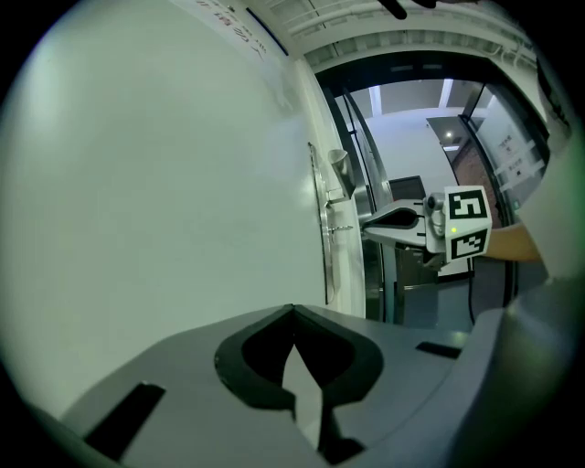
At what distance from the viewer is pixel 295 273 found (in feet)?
0.482

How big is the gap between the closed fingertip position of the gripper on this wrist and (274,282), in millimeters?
25

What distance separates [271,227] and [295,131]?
0.202 metres

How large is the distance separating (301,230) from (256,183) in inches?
3.37

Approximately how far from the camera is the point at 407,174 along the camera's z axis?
238.4 centimetres

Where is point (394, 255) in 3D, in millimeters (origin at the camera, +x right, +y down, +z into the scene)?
(451, 91, 515)

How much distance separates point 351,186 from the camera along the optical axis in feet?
0.700

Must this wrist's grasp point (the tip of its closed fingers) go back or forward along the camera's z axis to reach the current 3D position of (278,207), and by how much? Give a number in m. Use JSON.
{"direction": "forward", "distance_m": 0.026}

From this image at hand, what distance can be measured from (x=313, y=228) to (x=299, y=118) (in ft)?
0.798

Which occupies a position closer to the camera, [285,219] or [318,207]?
[285,219]

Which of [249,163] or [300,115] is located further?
[300,115]

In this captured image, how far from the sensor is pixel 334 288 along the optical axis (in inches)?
9.46

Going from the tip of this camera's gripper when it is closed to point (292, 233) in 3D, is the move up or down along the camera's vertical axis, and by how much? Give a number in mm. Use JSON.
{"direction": "up", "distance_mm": 55}

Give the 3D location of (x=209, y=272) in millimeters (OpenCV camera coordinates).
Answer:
(-45, 22, 70)

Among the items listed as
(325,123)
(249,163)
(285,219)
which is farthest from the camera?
(325,123)

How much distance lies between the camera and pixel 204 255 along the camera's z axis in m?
0.069

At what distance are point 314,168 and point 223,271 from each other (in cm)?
25.9

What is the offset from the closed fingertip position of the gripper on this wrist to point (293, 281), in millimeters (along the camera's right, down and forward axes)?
(-5, -4, 32)

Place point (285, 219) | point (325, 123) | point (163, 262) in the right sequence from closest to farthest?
1. point (163, 262)
2. point (285, 219)
3. point (325, 123)

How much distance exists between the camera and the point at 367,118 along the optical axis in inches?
111.35

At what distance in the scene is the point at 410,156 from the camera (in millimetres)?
2321

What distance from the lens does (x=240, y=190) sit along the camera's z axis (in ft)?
0.320

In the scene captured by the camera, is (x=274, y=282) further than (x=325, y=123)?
No

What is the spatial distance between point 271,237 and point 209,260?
0.059 meters

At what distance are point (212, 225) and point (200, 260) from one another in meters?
0.022

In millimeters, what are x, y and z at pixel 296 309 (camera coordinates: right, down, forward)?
(5, 57, 97)

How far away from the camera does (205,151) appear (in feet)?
0.241
